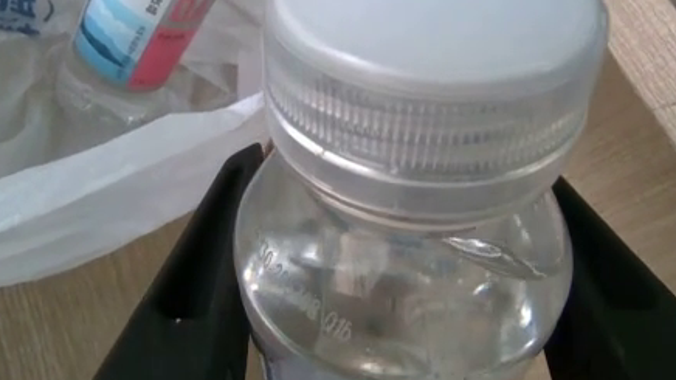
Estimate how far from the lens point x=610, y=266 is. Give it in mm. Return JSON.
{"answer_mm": 87}
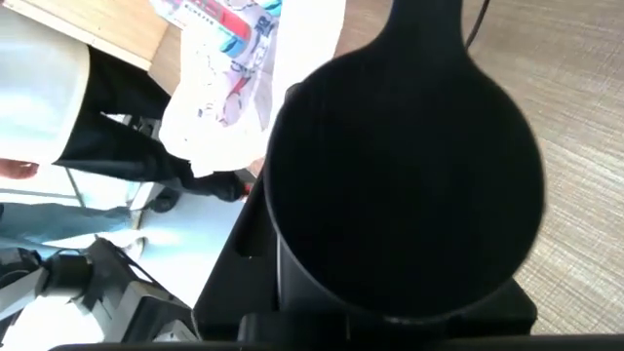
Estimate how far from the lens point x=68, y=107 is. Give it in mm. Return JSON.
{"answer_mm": 896}
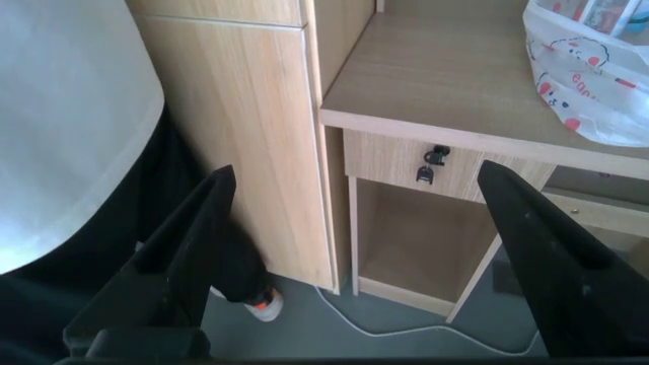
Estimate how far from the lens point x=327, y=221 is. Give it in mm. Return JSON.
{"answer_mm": 672}
